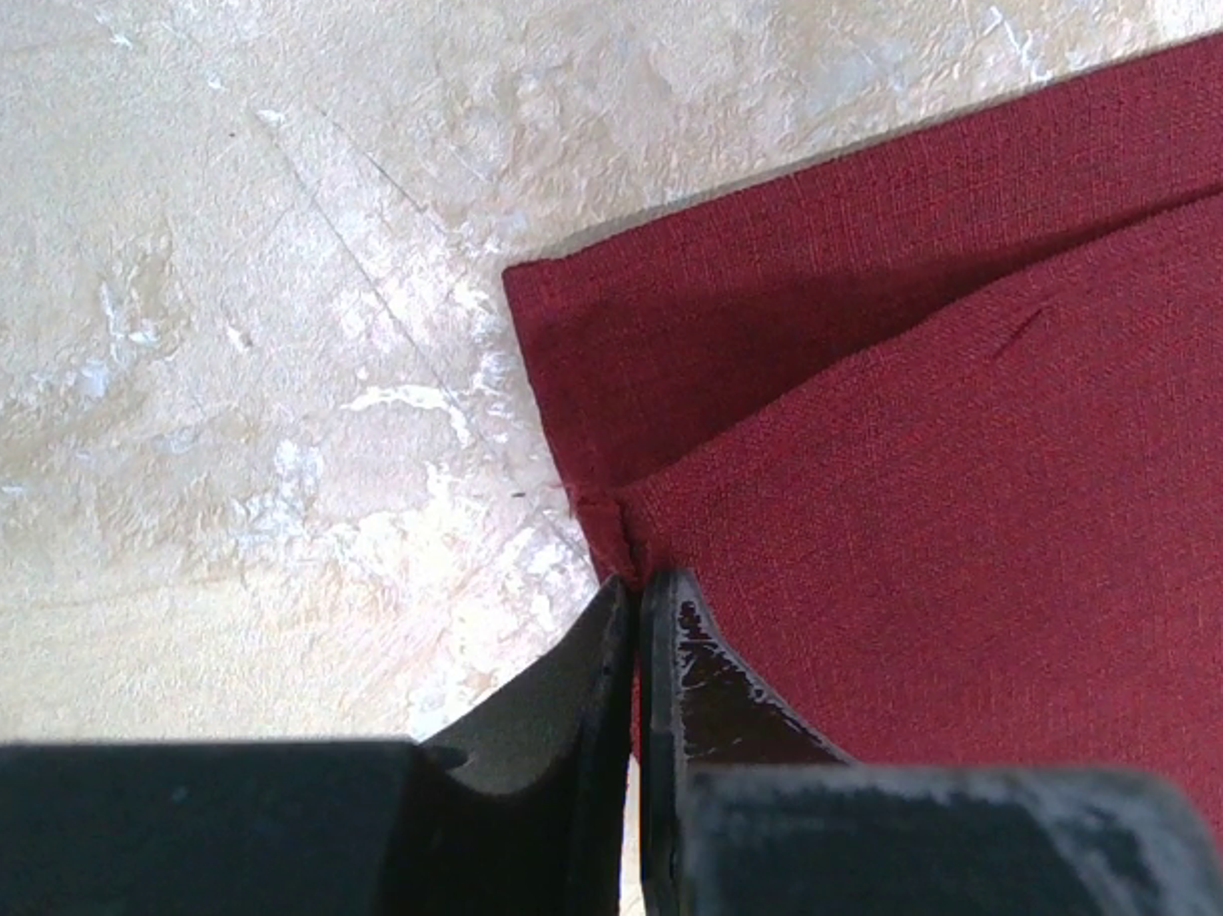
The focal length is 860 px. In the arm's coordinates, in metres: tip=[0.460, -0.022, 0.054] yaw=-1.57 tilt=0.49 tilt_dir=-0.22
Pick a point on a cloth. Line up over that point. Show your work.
Cloth: at (1049, 393)
Spot straight below the gripper: (641, 501)
Error right in the image ≈ 0.089 m
Error up in the image ≈ 0.021 m
Image right, in the arm's axes = (cos(yaw), sin(yaw)) = (cos(-1.57), sin(-1.57)) = (0.001, -1.000)
Image up, in the arm's axes = (-sin(yaw), cos(yaw)) = (1.000, 0.001)
Move = error right × image right + error up × image up = 0.089 × (0.001, -1.000) + 0.021 × (1.000, 0.001) = (0.021, -0.089) m
Goal = tip + move = (0.460, -0.022) + (0.021, -0.089) = (0.481, -0.111) m
Length of the move = √(0.021² + (-0.089)²) = 0.091 m
Lined up to begin with (within 0.02 m)? 0.091 ≥ 0.02, so no
